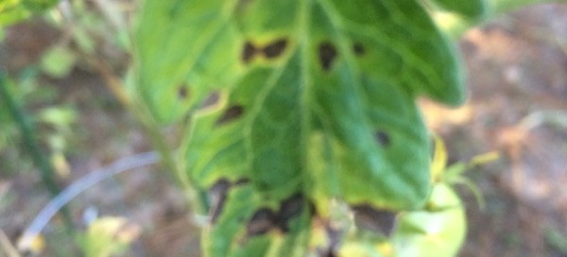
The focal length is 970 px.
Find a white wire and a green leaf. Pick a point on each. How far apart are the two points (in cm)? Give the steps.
White wire: pixel (78, 189), depth ≈ 86.8 cm
Green leaf: pixel (58, 61), depth ≈ 99.4 cm
Gap across the image ≈ 13.2 cm
Depth gap = 99.4 - 86.8 = 12.6 cm
Total distance = √(gap across the image² + depth gap²) = √(13.2² + 12.6²) = 18.2 cm
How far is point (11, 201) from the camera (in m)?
0.921
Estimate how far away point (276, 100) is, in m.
0.468
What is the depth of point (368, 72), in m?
0.464
